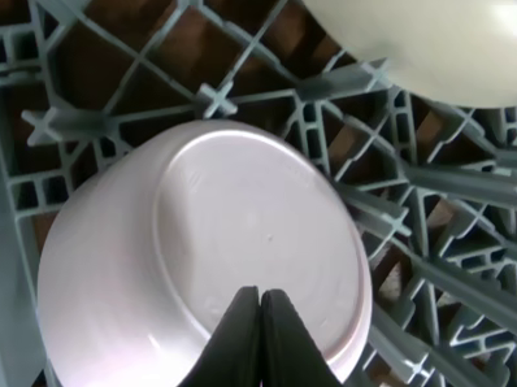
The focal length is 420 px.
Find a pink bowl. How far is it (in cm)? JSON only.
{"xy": [200, 248], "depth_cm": 11.8}
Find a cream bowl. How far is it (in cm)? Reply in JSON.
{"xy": [472, 0], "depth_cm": 13.9}
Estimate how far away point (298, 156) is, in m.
0.150
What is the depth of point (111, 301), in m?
0.109
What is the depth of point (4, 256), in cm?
18.2
